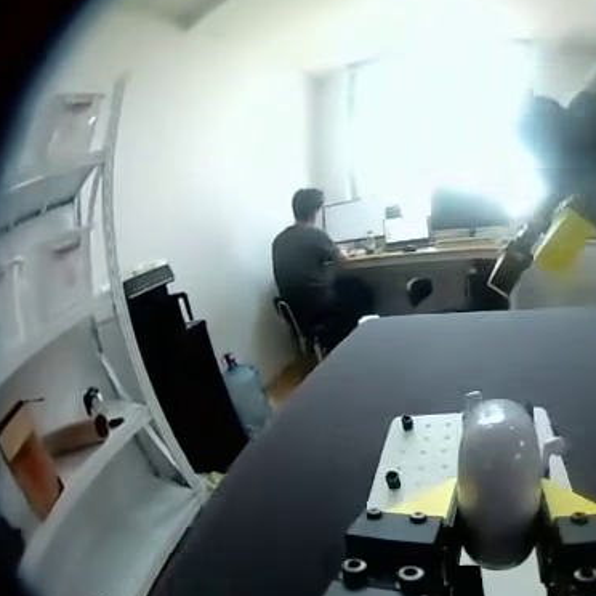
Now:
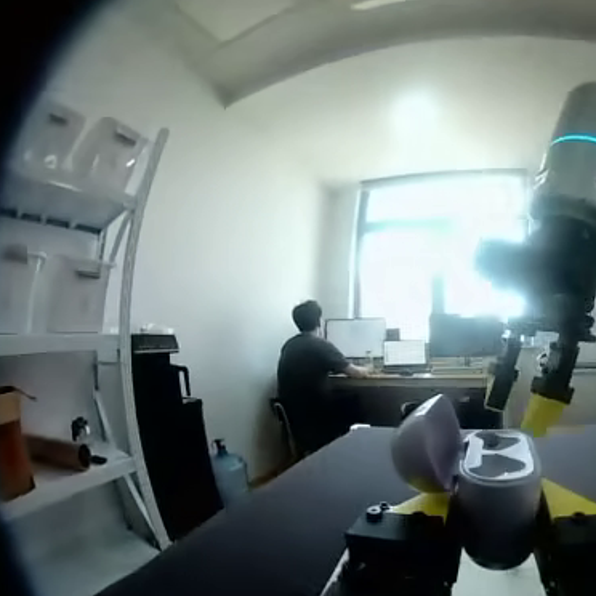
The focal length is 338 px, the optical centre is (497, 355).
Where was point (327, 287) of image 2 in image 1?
[322, 172]
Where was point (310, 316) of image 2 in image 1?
[307, 204]
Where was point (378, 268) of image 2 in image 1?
[373, 147]
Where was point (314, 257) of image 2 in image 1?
[304, 147]
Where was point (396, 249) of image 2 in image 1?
[390, 126]
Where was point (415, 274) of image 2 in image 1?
[413, 149]
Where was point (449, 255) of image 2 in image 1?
[448, 127]
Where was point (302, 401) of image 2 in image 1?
[306, 293]
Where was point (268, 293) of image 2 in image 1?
[259, 193]
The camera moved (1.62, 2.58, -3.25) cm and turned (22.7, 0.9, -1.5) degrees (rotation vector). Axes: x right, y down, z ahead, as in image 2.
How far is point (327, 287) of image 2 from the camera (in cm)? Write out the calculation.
Match in image 1: (322, 172)
Lens distortion: too large to triangulate
Estimated depth ≈ 290.8 cm
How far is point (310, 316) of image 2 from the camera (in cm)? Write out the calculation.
Match in image 1: (307, 204)
Lens distortion: too large to triangulate
Estimated depth ≈ 186.0 cm
